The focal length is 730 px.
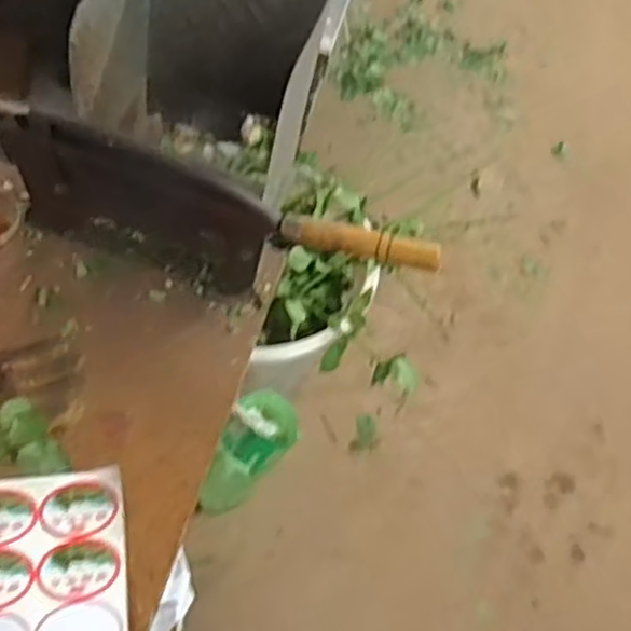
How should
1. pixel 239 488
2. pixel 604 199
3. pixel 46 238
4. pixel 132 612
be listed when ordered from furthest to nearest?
pixel 604 199 → pixel 239 488 → pixel 46 238 → pixel 132 612

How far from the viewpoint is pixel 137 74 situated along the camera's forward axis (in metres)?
1.011

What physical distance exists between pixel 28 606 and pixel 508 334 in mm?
1410

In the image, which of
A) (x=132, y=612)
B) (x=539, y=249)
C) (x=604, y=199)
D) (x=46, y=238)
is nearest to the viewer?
(x=132, y=612)

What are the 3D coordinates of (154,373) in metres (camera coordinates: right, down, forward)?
(-0.176, 0.062, 0.801)

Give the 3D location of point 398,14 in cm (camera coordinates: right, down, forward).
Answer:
(29.6, -107.0, 249.8)

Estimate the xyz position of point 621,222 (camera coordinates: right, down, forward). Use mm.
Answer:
(971, -300, 2332)

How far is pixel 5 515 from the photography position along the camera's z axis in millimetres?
686

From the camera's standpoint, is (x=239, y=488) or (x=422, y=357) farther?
(x=422, y=357)

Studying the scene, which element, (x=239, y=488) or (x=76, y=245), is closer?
(x=76, y=245)

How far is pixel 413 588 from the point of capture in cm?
149.1

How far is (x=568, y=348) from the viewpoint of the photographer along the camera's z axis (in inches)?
71.66

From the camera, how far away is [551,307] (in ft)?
6.191

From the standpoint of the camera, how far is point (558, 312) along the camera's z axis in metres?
1.879

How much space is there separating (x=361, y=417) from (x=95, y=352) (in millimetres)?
907

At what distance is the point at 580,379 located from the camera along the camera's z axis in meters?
1.776

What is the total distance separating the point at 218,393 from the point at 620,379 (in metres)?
1.270

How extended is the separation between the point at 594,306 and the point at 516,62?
3.512ft

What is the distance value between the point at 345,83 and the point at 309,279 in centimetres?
116.8

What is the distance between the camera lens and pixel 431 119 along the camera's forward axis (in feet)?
7.435

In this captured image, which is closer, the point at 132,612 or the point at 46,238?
the point at 132,612

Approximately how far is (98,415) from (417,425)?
982 millimetres

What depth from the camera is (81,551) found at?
2.241 ft
